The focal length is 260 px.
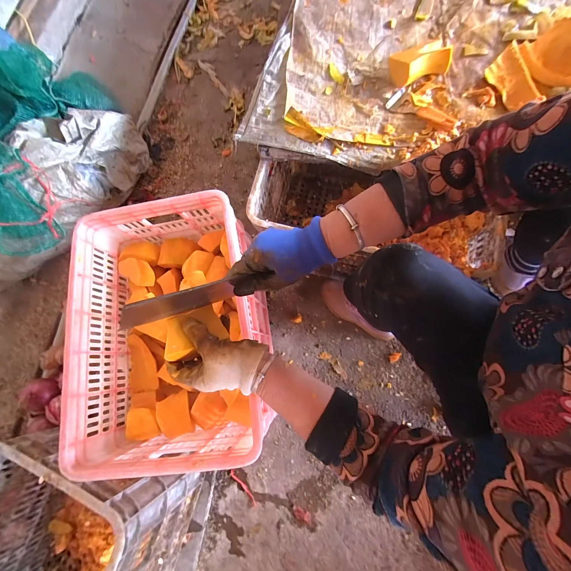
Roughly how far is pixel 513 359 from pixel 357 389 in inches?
21.95

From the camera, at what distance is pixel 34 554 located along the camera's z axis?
65.5 cm

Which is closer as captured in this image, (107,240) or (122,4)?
(107,240)

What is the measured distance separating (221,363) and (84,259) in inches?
18.06

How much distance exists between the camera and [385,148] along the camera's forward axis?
0.55 metres

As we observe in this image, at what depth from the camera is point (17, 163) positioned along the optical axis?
2.144ft

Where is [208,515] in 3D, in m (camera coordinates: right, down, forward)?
(-0.203, 0.610, 0.696)

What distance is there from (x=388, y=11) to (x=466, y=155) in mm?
658

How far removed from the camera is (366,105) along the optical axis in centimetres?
58.3

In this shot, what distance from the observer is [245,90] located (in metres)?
1.04

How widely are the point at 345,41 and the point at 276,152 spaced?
13.41 inches

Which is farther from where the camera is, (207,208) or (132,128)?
(132,128)

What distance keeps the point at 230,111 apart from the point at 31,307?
978mm

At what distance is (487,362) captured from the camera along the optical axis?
11.17 inches

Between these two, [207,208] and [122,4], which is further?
[122,4]

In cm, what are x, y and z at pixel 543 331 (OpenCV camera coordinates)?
(21.6, 3.8, 21.9)

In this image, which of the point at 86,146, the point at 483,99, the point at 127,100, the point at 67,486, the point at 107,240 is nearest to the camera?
the point at 67,486

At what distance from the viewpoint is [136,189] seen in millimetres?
996

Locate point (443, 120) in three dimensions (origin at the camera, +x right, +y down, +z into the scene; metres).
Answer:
(0.325, -0.340, 0.539)

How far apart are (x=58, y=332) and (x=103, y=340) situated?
394 millimetres

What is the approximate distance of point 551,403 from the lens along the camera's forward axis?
20.1cm

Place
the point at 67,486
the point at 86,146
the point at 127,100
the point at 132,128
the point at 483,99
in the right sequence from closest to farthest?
the point at 67,486 < the point at 483,99 < the point at 86,146 < the point at 132,128 < the point at 127,100

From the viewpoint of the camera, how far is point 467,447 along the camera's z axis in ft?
0.72
